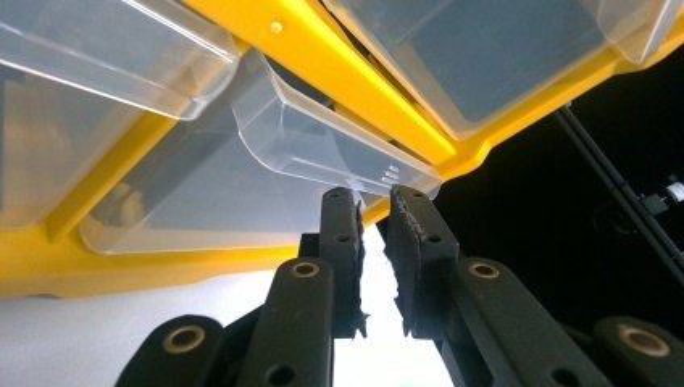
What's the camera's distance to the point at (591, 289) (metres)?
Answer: 1.015 meters
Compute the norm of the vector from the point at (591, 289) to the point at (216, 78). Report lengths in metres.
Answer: 1.258 meters
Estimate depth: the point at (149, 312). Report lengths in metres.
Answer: 0.134 meters
